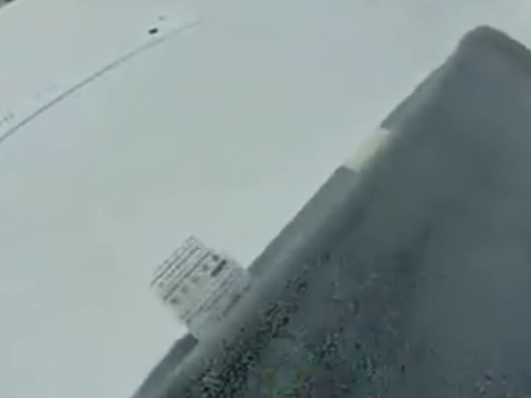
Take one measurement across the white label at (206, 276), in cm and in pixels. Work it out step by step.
True span ≈ 3.5 cm
Edge pixels: (171, 311), (228, 255)
Span in pixels = √((228 − 171)² + (311 − 255)²) = 80 px
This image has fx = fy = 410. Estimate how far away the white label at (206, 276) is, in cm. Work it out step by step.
Depth = focal length × true span / span in pixels = 410 × 3.5 / 80 = 17.9 cm
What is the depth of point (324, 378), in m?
0.12
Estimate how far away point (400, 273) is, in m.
0.14
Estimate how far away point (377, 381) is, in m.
0.12
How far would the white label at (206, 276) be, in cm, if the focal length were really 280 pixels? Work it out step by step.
Depth = focal length × true span / span in pixels = 280 × 3.5 / 80 = 12.2 cm
